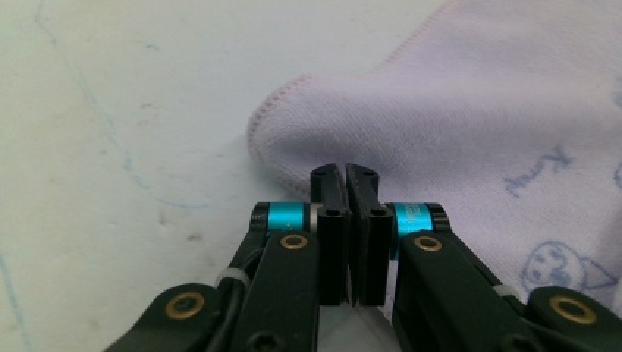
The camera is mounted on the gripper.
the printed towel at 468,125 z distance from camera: 10.6 cm.
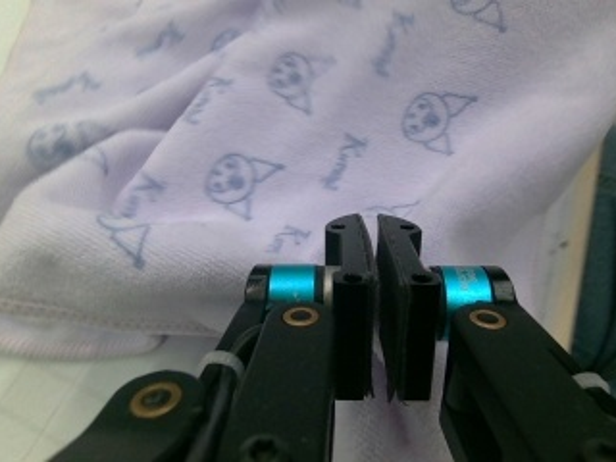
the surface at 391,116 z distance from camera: 15.8 cm.
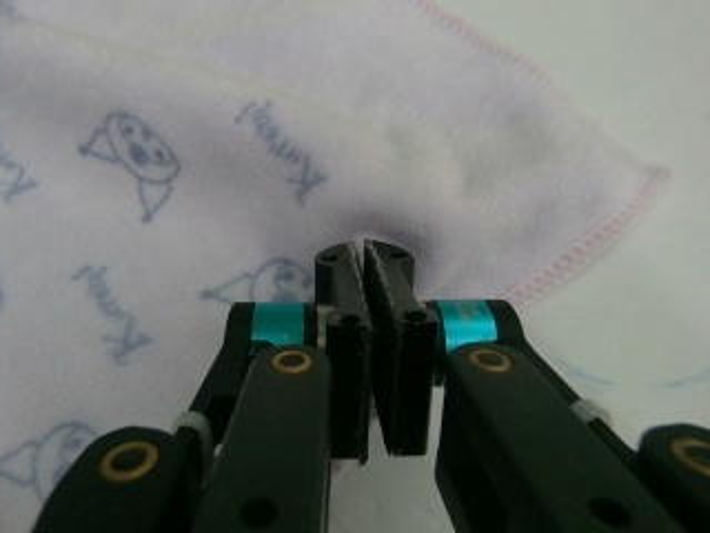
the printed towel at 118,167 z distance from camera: 11.8 cm.
